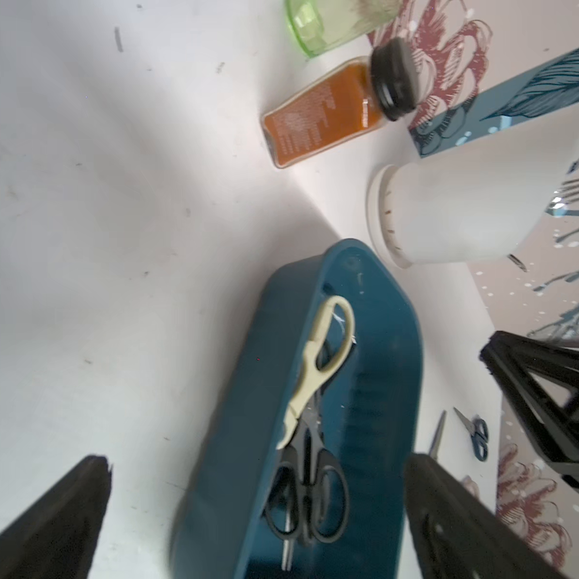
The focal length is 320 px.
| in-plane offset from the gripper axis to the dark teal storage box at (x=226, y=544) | Left 1.5 centimetres, then down 8.0 centimetres |
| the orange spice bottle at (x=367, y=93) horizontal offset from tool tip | Right 6.9 centimetres |
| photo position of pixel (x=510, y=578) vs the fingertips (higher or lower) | Lower |
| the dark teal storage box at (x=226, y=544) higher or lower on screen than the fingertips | Lower |
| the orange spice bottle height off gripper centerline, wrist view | Up 9.6 centimetres |
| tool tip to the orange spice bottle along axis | 17.1 centimetres |
